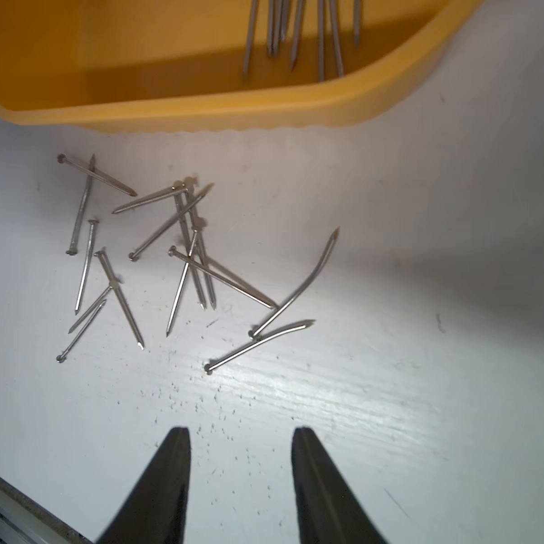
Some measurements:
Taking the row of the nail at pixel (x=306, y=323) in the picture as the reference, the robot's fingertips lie below it.
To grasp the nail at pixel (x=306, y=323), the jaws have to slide right.
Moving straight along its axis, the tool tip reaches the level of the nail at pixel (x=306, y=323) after 7.3cm.
